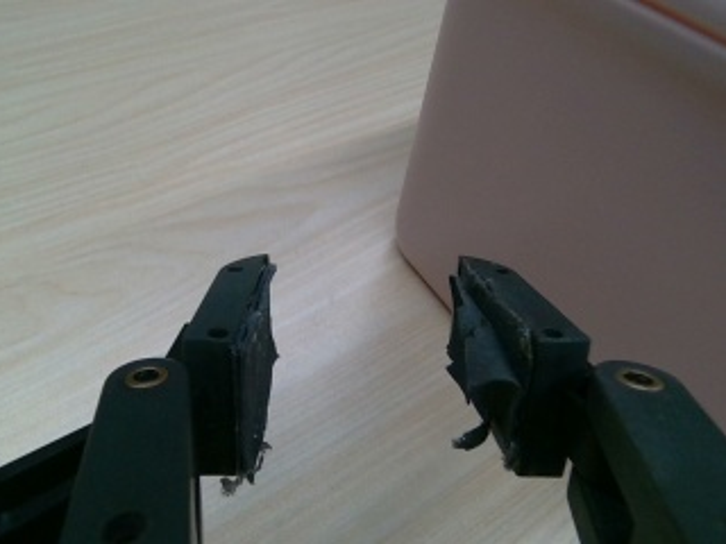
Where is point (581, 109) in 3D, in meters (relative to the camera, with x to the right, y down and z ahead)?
(0.050, -0.037, 0.118)

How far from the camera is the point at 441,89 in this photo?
0.499 feet

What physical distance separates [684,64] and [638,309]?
5.8cm

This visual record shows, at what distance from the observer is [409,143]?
274 mm

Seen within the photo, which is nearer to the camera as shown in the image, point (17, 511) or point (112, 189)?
point (17, 511)

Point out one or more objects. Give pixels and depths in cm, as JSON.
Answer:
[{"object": "box wall", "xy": [625, 193], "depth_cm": 11.8}]

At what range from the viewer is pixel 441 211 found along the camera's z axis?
6.95 inches

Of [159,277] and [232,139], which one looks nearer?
[159,277]

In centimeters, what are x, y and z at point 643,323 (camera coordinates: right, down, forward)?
(7.0, 1.3, 12.9)

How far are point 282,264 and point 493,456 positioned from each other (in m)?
0.110

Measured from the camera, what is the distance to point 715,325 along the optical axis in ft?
0.375

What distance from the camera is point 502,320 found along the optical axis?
0.287 feet

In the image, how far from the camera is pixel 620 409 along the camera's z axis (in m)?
0.066

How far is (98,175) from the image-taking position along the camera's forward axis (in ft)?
0.752

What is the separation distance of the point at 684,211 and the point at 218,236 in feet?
0.555

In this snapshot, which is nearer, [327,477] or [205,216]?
[327,477]

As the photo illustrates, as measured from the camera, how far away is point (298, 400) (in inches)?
6.85

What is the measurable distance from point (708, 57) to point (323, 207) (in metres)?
0.163
